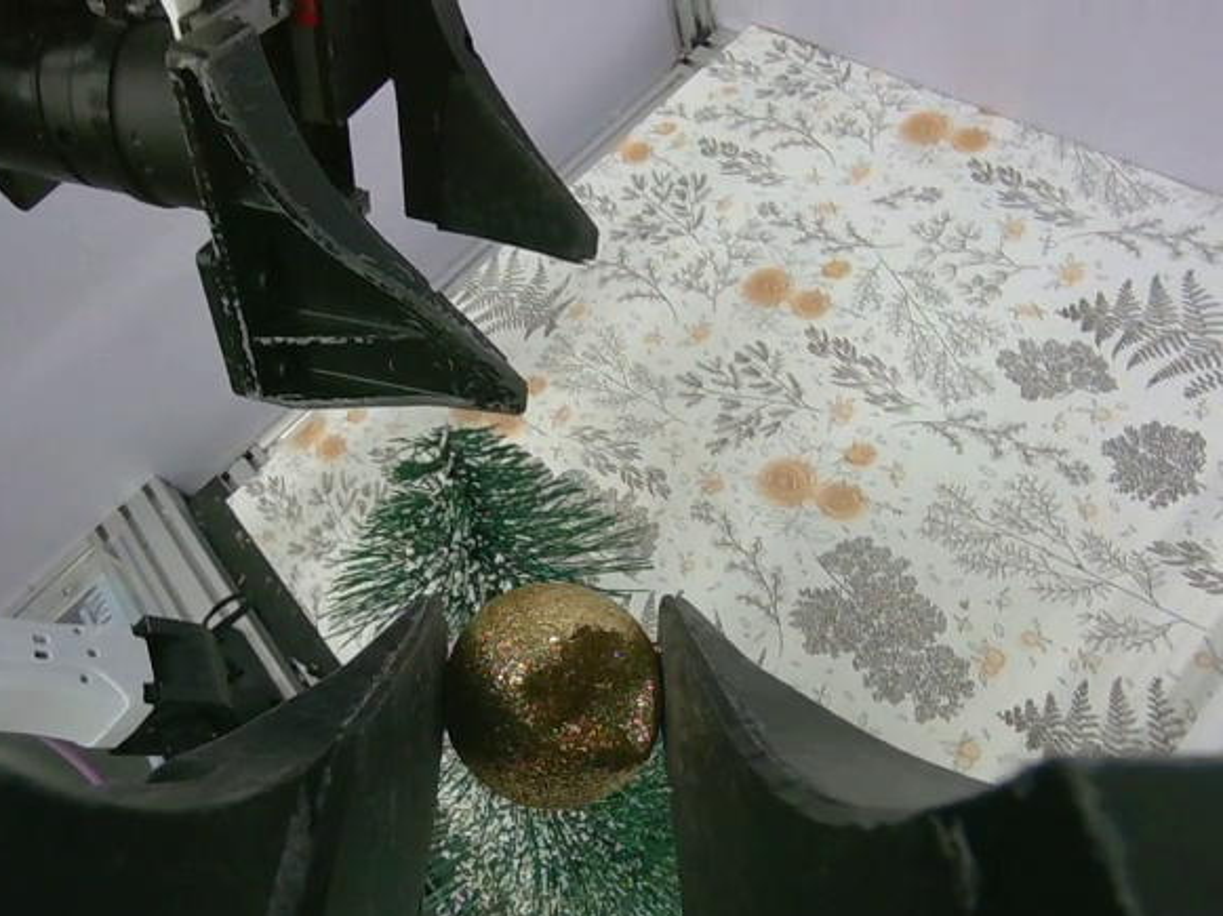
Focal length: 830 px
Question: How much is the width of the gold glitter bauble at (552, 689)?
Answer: about 2.5 centimeters

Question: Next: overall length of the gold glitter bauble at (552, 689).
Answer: about 3.5 centimeters

